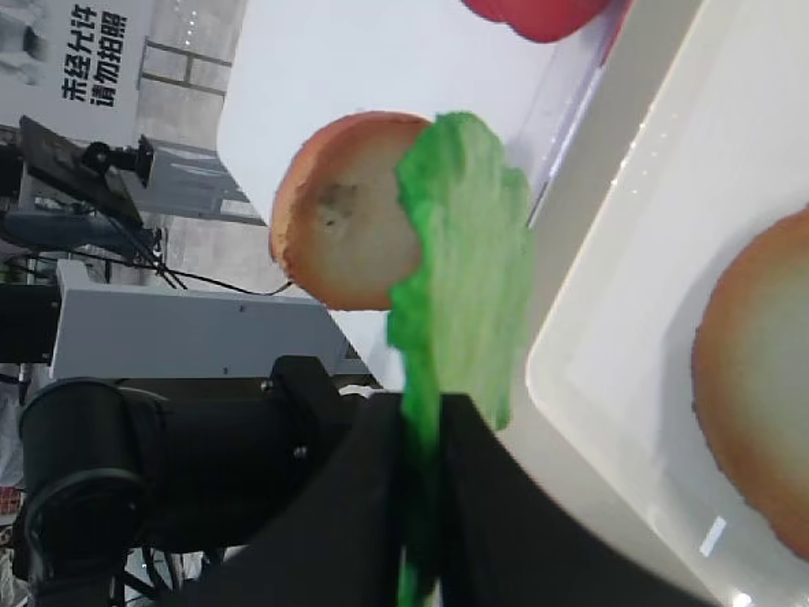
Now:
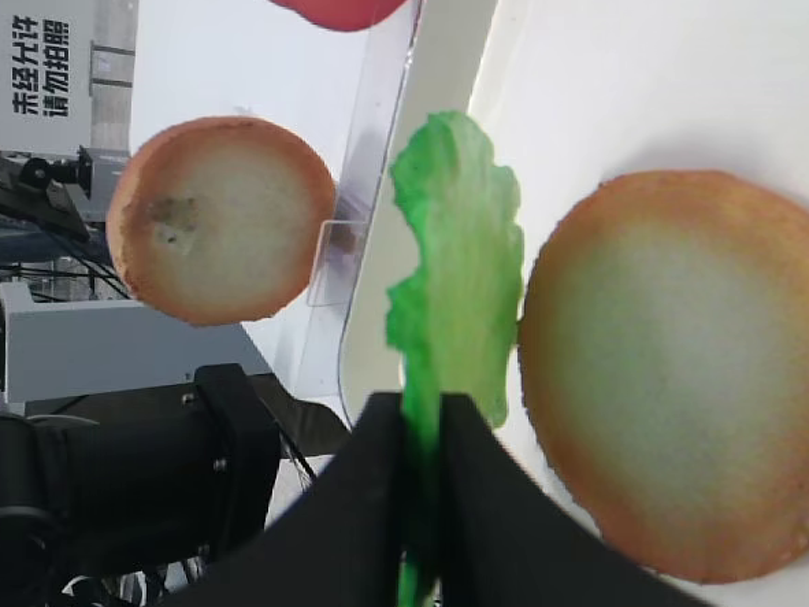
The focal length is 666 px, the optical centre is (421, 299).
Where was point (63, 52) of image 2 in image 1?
[117, 45]
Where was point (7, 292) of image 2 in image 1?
[65, 269]
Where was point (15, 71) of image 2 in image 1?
[69, 58]
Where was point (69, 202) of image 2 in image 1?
[124, 188]
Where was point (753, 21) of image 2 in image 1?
out of view
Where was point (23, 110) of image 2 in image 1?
[71, 96]
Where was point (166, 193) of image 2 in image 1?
[334, 178]
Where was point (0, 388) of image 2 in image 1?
[47, 363]
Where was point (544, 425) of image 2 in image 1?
[716, 430]
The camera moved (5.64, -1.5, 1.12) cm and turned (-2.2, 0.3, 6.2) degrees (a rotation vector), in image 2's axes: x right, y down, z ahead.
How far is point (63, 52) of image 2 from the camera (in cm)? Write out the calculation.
Match in image 1: (117, 45)
Lens distortion: small
With the camera's turn undone = (117, 45) rotated by (2.2, -0.3, -6.2) degrees = (81, 50)
Shift in x = 81 - 63 = 18 px
Pixels from centre = 81 - 421 = -340 px
Depth = (focal length × move right - pixels from centre × move ahead) / shift = (666 × 5.64 - (-340) × 1.12) / 18 = (3756.24 - (-380.8)) / 18 = 4137.04 / 18 = 229.8 cm
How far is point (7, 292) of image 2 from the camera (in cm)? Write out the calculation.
Match in image 1: (65, 269)
Lens distortion: small
With the camera's turn undone = (65, 269) rotated by (2.2, -0.3, -6.2) degrees = (57, 282)
Shift in x = 57 - 7 = 50 px
Pixels from centre = 57 - 421 = -364 px
Depth = (focal length × move right - pixels from centre × move ahead) / shift = (666 × 5.64 - (-364) × 1.12) / 50 = (3756.24 - (-407.68)) / 50 = 4163.92 / 50 = 83.3 cm
